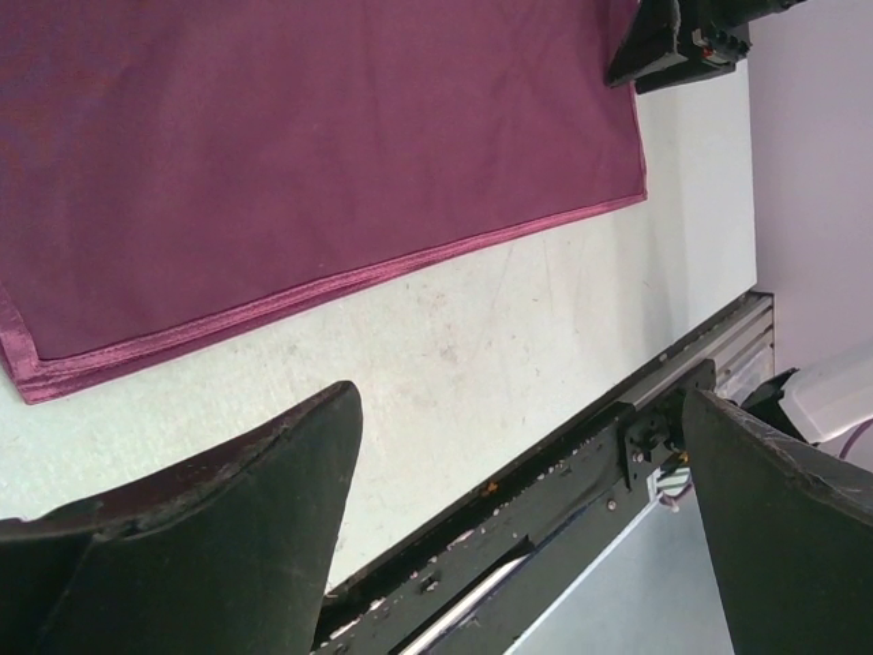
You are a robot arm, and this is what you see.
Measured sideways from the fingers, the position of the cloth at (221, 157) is 0.143 m to the left.
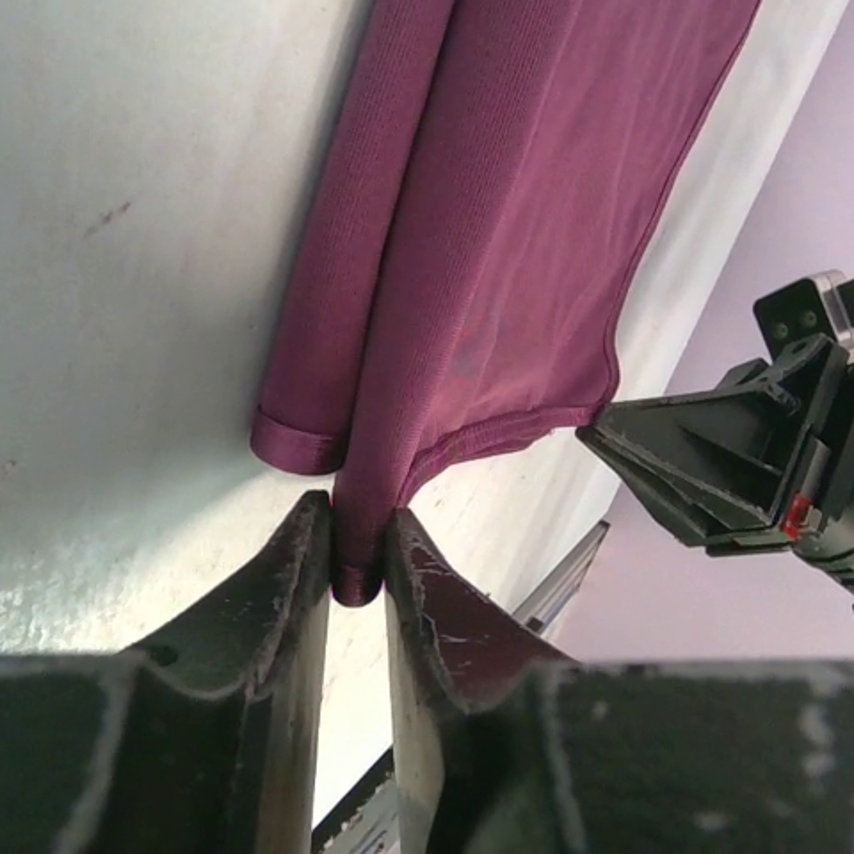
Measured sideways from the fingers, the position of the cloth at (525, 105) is 0.029 m to the right.
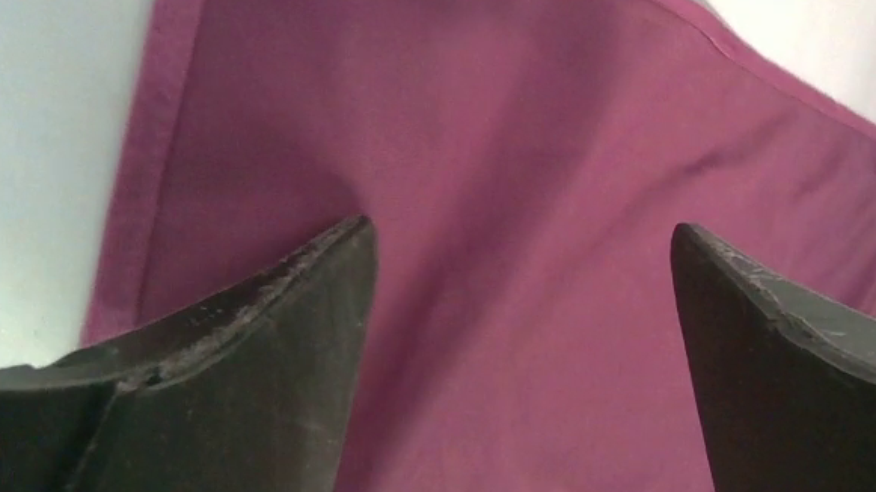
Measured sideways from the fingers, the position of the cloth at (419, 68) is 0.022 m to the left.
